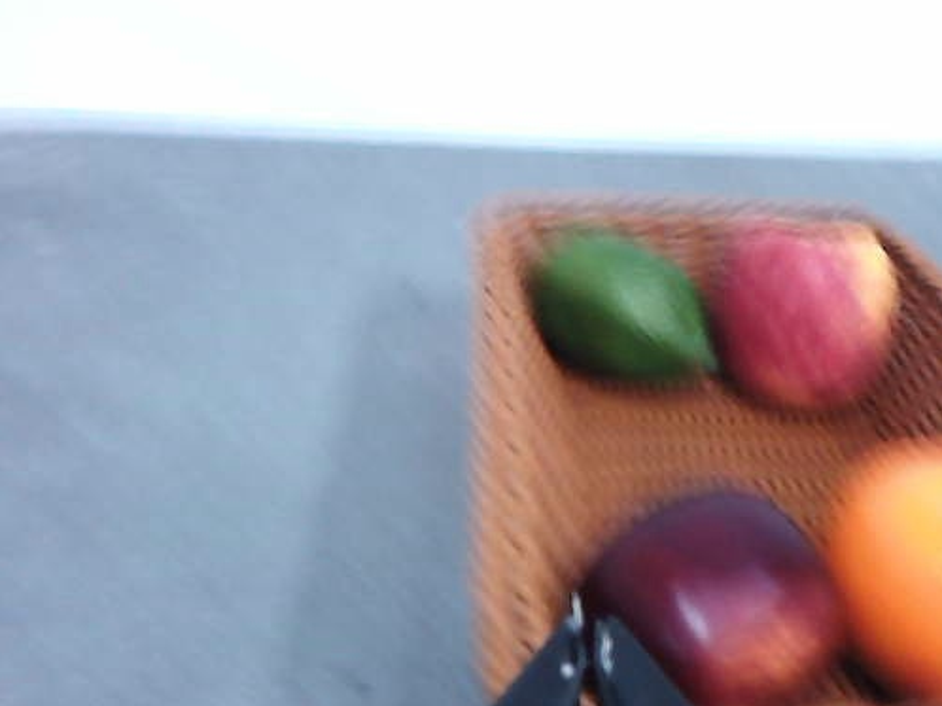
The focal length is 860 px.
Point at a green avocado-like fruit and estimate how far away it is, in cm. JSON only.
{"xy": [617, 307], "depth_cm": 34.5}
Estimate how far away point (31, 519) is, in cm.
29.9
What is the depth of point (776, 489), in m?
0.327
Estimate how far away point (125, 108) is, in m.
0.638
